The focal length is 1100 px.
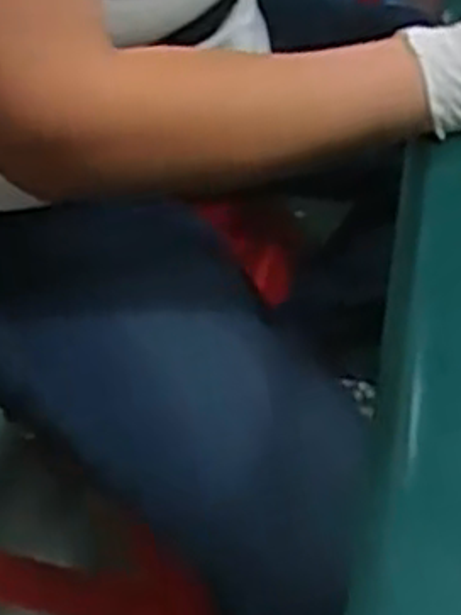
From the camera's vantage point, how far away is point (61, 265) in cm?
76.1

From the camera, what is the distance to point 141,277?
0.745 m

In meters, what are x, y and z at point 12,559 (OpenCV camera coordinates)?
(-0.215, 0.251, 1.116)

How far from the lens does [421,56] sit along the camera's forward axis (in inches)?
25.32

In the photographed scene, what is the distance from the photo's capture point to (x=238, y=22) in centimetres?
76.6

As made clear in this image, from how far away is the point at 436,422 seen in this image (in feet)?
1.659

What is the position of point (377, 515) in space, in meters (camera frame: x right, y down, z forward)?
(0.065, 0.092, 0.481)

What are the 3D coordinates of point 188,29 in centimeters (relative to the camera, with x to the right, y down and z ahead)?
(-2.5, -17.6, 70.3)

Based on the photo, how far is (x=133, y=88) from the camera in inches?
23.34

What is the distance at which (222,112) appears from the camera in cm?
61.2

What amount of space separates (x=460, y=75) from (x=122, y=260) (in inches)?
9.95

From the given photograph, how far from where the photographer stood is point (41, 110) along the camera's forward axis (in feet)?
1.912

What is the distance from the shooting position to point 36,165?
2.042 feet
